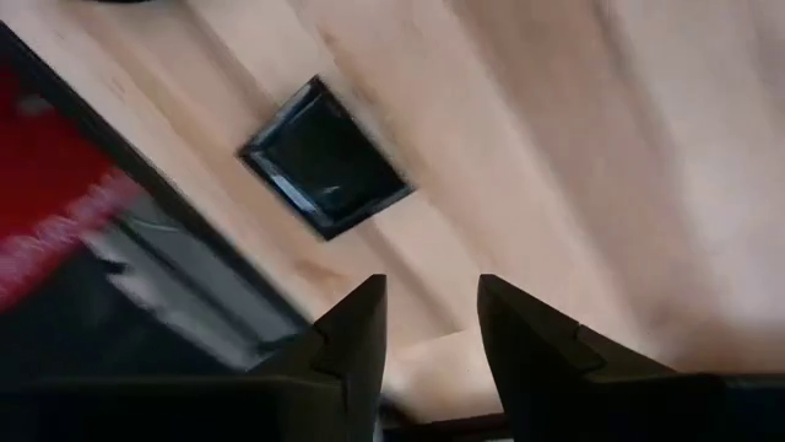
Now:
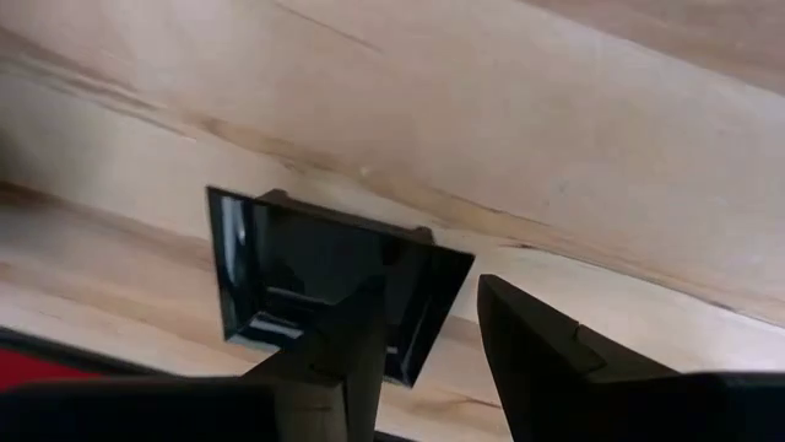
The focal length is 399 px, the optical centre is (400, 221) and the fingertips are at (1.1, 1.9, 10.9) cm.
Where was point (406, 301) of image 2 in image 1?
[361, 192]
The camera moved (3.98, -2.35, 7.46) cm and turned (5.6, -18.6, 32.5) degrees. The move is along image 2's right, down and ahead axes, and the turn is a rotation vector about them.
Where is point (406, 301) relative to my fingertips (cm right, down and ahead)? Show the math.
Match in image 1: (361, 192)
Lens distortion: small
Corrected for the turn = (361, 192) rotated by (-5.6, 18.6, -32.5) degrees = (487, 219)
Disparity in y = 219 - 301 = -82 px
Pixels from centre = 219 - 221 = -2 px
Depth = (focal length × move down - pixels from centre × move ahead) / disparity = (399 × (-2.35) - (-2) × 7.46) / (-82) = (-937.65 - (-14.92)) / (-82) = -922.73 / (-82) = 11.3 cm
Right of the camera = (x - centre x) × depth / focal length = (406 - 400) × 11.3 / 399 = 0.2 cm
Down from the camera = (y - centre y) × depth / focal length = (301 - 221) × 11.3 / 399 = 2.3 cm
Offset = (right, down, depth) - fingertips = (0.2, 2.3, 11.3) - (1.1, 1.9, 10.9) = (-0.9, 0.4, 0.4) cm
Would closing now pinch that exact spot? yes
